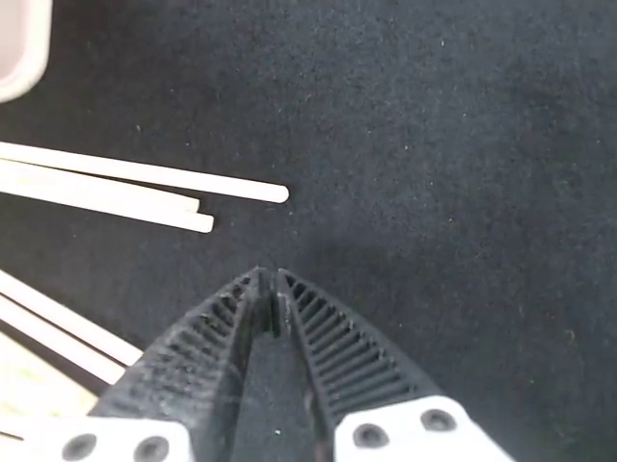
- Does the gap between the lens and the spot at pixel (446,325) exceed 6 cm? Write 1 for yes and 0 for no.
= 1
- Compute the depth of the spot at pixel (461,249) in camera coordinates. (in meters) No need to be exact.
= 0.15
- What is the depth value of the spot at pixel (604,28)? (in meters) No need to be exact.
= 0.16
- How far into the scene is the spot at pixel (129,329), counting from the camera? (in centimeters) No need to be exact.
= 14
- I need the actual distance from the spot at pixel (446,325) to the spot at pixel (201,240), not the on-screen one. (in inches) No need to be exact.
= 3
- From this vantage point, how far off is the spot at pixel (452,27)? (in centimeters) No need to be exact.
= 16
